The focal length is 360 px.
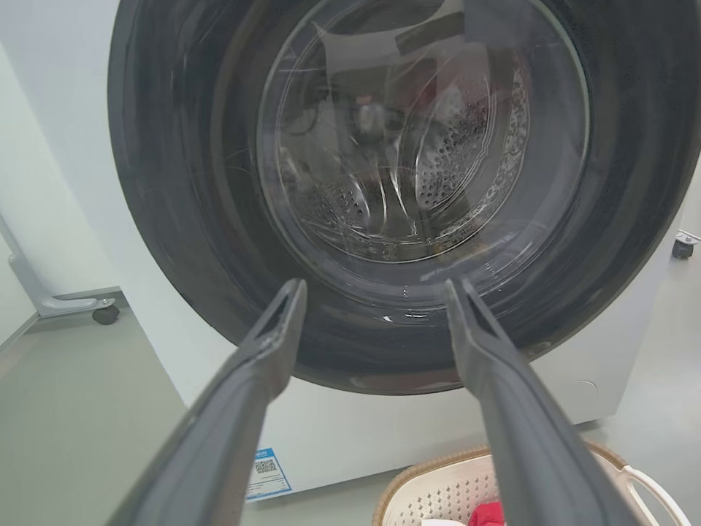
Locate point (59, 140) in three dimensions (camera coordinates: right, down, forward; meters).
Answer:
(-0.231, -0.097, 0.291)

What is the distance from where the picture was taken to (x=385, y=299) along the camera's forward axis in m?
0.40

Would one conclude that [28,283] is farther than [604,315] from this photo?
Yes

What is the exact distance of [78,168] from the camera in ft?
0.99

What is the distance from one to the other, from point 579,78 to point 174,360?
498mm

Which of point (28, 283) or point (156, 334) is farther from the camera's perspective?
point (28, 283)

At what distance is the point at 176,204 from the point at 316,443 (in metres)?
0.37

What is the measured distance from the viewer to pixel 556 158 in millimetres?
356

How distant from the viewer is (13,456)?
2.211 ft

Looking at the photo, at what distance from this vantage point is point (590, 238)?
36.6 cm

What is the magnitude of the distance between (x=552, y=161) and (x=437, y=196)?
0.12 m

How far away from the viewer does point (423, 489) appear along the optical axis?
18.02 inches

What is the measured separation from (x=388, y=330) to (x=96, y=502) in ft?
1.97

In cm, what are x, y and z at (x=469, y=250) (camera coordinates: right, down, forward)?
(14.0, -1.4, 41.2)

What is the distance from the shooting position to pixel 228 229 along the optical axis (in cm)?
33.1

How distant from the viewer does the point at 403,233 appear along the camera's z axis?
0.41 meters

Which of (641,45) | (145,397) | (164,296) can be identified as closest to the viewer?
(641,45)

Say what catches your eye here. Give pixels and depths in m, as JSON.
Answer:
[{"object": "basket", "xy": [431, 496], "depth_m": 0.461}]
